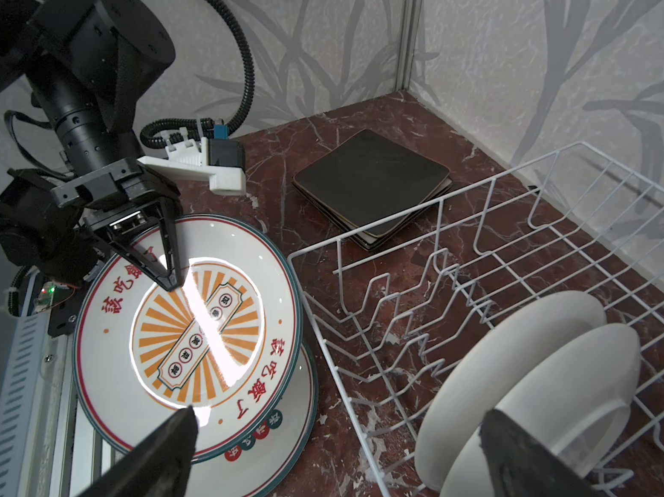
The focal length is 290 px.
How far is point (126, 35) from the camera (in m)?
0.211
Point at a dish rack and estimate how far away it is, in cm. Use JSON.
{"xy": [590, 229], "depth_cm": 46.7}
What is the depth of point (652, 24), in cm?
35.8
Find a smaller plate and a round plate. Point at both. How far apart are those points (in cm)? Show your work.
Smaller plate: pixel (568, 312), depth ≈ 19.5 cm
Round plate: pixel (201, 346), depth ≈ 26.2 cm
Gap across the image ≈ 28.3 cm
Depth gap = 26.2 - 19.5 = 6.7 cm
Straight-line distance = sqrt(gap across the image^2 + depth gap^2) = sqrt(28.3^2 + 6.7^2) = 29.1 cm
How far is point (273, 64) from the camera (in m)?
0.656
